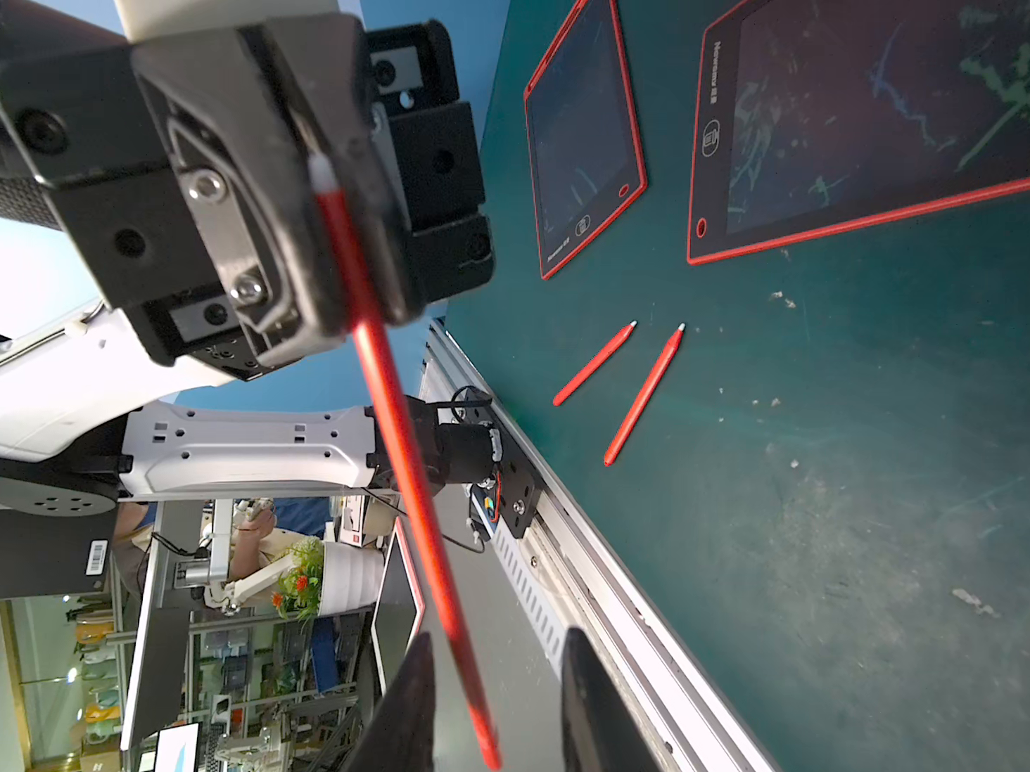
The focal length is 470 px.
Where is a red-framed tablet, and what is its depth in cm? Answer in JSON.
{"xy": [587, 168], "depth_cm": 41.2}
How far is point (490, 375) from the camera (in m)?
0.558
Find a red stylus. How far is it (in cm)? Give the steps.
Position in the image: (672, 344)
Edge pixels: (605, 465), (684, 324)
Size in pixels = √((684 - 605)² + (465 - 324)²) = 162 px
Actual size ≈ 11.2 cm
Depth = focal length · actual size / size in pixels = 470 · 11.2 / 162 = 32.5 cm
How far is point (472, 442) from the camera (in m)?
0.500
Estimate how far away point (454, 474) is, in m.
0.499
